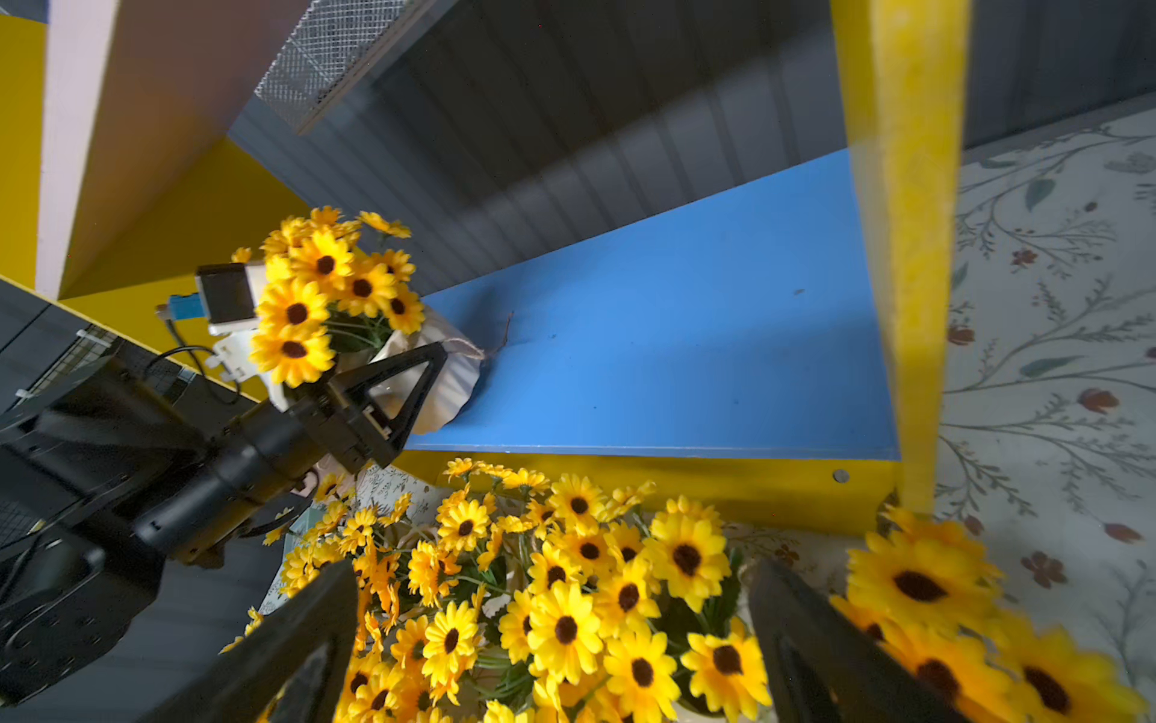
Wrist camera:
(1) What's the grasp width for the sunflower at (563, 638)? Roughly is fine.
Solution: About 4 centimetres
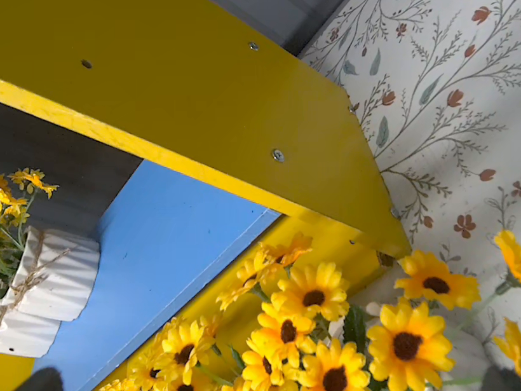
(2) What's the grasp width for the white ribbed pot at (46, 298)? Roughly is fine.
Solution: About 8 centimetres
